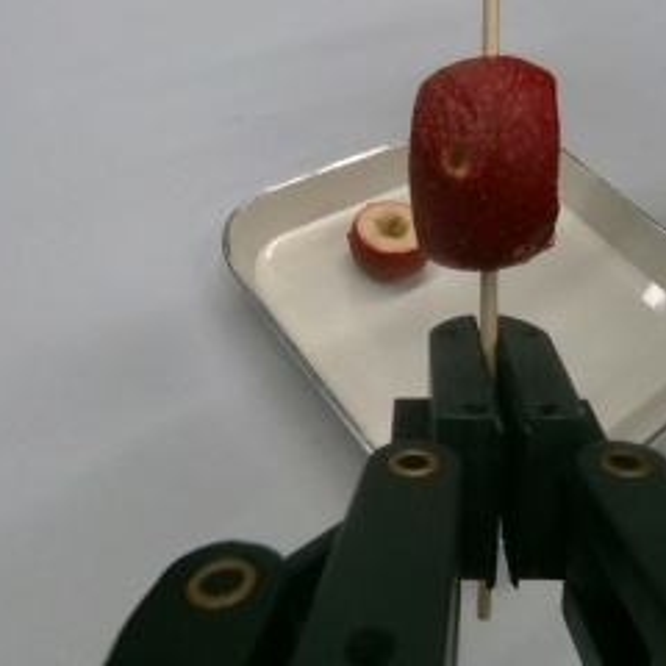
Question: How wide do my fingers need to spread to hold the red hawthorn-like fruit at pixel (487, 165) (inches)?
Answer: Around 0.8 in, I'd say.

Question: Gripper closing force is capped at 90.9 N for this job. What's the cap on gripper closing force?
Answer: The gripper closing force is capped at 90.9 N.

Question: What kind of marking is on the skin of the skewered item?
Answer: small pale speckles

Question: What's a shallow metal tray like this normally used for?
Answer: holding or carrying food

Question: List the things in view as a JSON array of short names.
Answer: ["gripper", "thin stick", "red fruit on the stick", "cut red fruit piece", "metal tray", "pale tabletop"]

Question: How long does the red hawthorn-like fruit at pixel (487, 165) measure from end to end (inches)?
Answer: Somewhere around 1.2 in.

